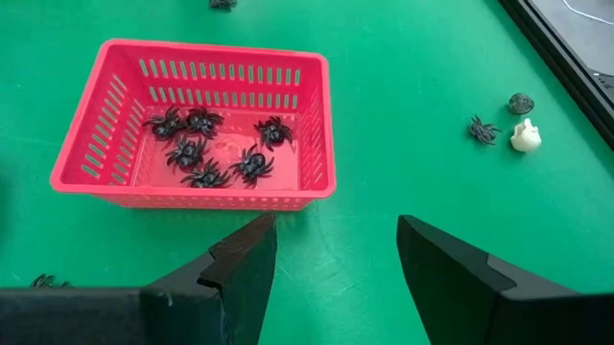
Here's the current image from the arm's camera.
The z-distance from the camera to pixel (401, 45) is 33.2 cm.
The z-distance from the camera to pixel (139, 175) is 22.4 cm.
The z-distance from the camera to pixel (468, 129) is 28.8 cm.
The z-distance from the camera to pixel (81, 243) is 20.2 cm.
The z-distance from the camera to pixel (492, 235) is 23.9 cm.
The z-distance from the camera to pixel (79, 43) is 27.8 cm.
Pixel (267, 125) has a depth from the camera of 25.3 cm.
